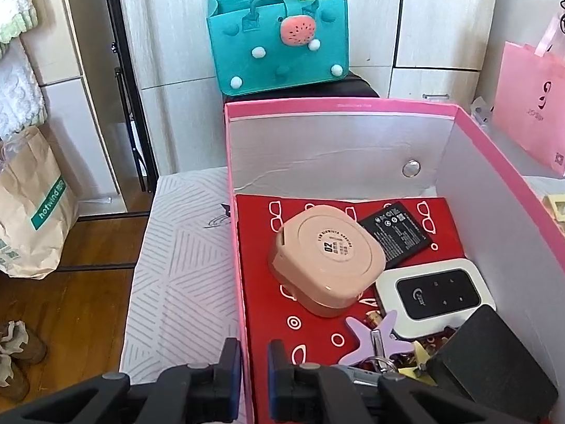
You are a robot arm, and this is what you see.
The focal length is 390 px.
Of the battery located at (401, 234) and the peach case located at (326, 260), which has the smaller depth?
The peach case.
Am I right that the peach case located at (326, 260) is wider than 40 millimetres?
Yes.
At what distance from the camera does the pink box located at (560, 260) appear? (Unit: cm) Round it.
About 19 centimetres.
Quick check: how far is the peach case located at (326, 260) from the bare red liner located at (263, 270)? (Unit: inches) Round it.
About 2 inches.
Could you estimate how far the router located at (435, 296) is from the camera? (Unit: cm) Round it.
About 27 centimetres.
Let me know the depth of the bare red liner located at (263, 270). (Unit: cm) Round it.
About 27 centimetres.
